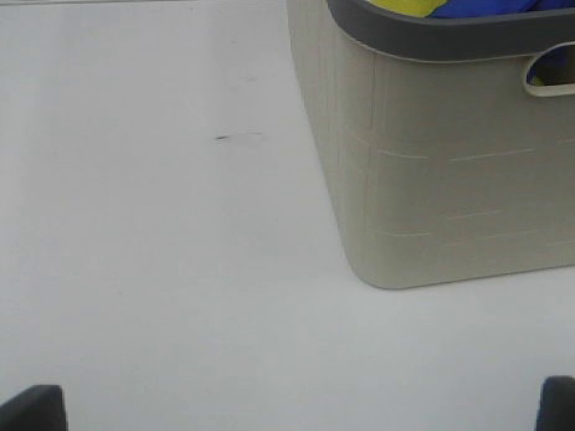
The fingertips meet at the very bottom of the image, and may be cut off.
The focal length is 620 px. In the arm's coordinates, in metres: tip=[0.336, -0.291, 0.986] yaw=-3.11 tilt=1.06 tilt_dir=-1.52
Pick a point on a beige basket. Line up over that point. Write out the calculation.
Beige basket: at (484, 162)
Where the gripper would land: below the image
Gap right in the image ≈ 0.105 m
Gap up in the image ≈ 0.209 m
Image right, in the arm's axes = (cos(yaw), sin(yaw)) = (cos(-3.11), sin(-3.11)) = (-1.000, -0.032)
Image up, in the arm's axes = (-sin(yaw), cos(yaw)) = (0.032, -1.000)
Move = gap right × image right + gap up × image up = 0.105 × (-1.000, -0.032) + 0.209 × (0.032, -1.000) = (-0.098, -0.212) m
New position = tip + move = (0.336, -0.291) + (-0.098, -0.212) = (0.238, -0.503) m
Length of the move = √((-0.098)² + (-0.212)²) = 0.234 m
Lined up before the move (within 0.02 m)? 0.234 ≥ 0.02, so no
